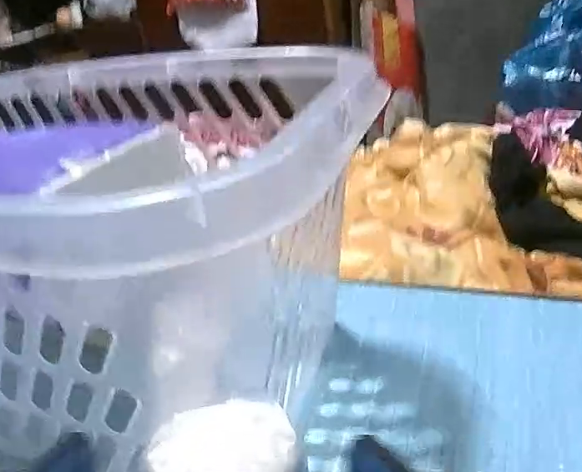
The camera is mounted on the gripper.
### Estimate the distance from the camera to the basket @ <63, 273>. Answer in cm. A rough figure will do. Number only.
15

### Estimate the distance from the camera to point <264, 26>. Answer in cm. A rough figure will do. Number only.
240

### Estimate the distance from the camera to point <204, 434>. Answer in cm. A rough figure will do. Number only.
14

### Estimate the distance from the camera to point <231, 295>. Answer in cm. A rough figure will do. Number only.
17

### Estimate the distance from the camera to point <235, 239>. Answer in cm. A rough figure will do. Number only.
15

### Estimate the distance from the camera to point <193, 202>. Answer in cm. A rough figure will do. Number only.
14

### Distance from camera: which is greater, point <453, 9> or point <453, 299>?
point <453, 9>

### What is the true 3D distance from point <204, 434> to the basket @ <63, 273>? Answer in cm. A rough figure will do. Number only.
5

